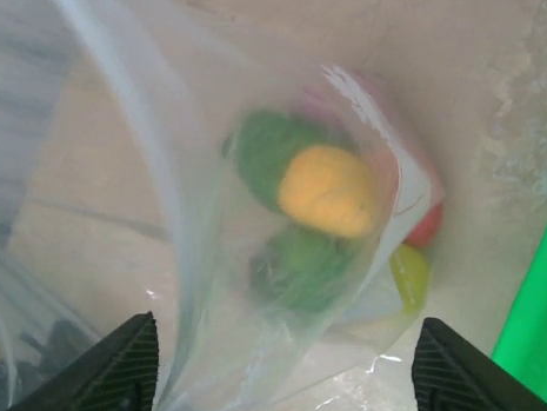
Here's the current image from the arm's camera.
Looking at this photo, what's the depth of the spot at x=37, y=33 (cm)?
59 centimetres.
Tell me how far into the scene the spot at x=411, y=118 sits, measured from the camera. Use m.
0.36 metres.
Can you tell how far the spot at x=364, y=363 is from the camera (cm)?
37 centimetres.
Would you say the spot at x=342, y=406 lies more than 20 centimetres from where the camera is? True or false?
True.
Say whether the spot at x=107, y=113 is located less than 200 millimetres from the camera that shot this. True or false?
False.
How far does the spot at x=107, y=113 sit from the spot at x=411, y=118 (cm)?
35 centimetres.
